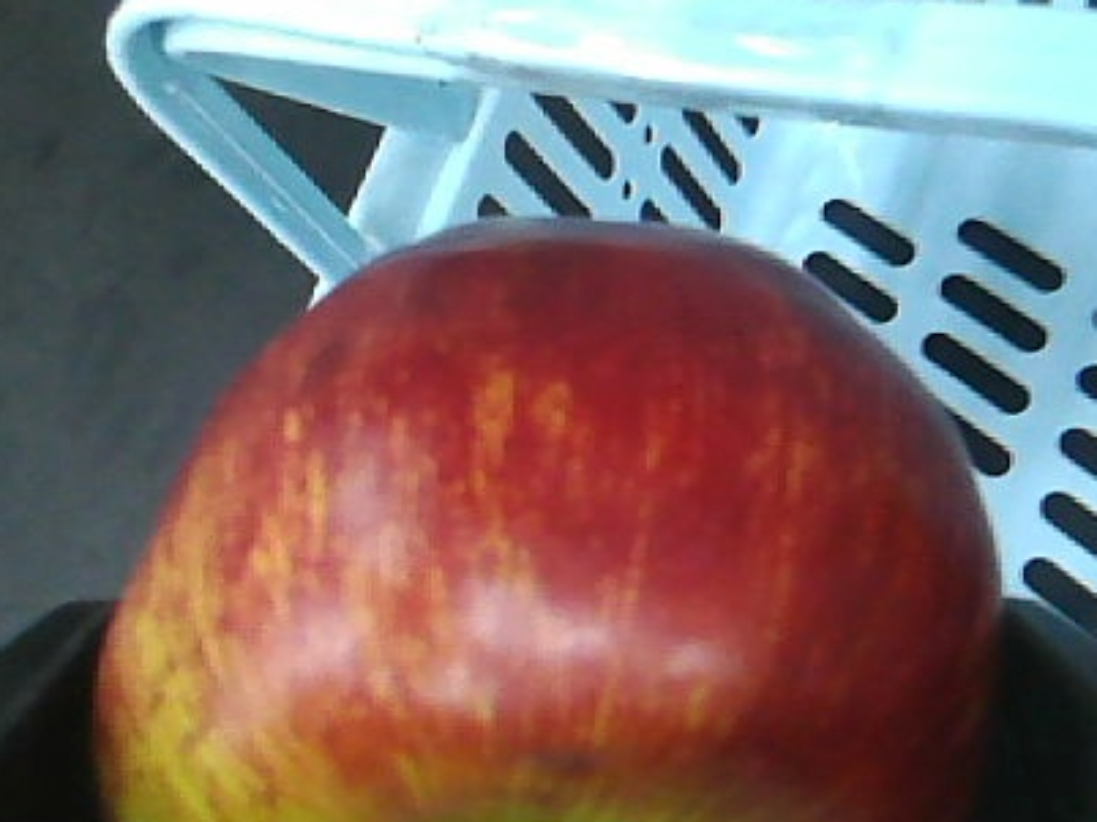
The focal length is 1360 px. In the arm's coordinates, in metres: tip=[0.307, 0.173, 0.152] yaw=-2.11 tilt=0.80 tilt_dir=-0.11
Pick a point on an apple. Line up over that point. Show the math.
Apple: pixel (547, 670)
Where the gripper would land: (545, 706)
Error right in the picture ≈ 0.013 m
Error up in the picture ≈ -0.002 m
Picture right, in the arm's axes = (cos(yaw), sin(yaw)) = (cos(-2.11), sin(-2.11)) = (-0.513, -0.858)
Picture up, in the arm's axes = (-sin(yaw), cos(yaw)) = (0.858, -0.513)
Move = error right · picture right + error up · picture up = 0.013 · (-0.513, -0.858) + (-0.002) · (0.858, -0.513) = (-0.008, -0.010) m
Goal = tip + move = (0.307, 0.173) + (-0.008, -0.010) = (0.299, 0.163) m
Length of the move = √((-0.008)² + (-0.010)²) = 0.013 m
Lined up already (within 0.02 m)? 0.013 < 0.02, so yes
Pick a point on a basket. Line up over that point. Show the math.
Basket: pixel (1038, 69)
Where the gripper would land: (545, 706)
Error right in the picture ≈ 0.047 m
Error up in the picture ≈ 0.067 m
Picture right, in the arm's axes = (cos(yaw), sin(yaw)) = (cos(-2.11), sin(-2.11)) = (-0.513, -0.858)
Picture up, in the arm's axes = (-sin(yaw), cos(yaw)) = (0.858, -0.513)
Move = error right · picture right + error up · picture up = 0.047 · (-0.513, -0.858) + 0.067 · (0.858, -0.513) = (0.033, -0.075) m
Goal = tip + move = (0.307, 0.173) + (0.033, -0.075) = (0.340, 0.098) m
Length of the move = √(0.033² + (-0.075)²) = 0.082 m
Lined up already (within 0.02 m)? 0.082 ≥ 0.02, so no
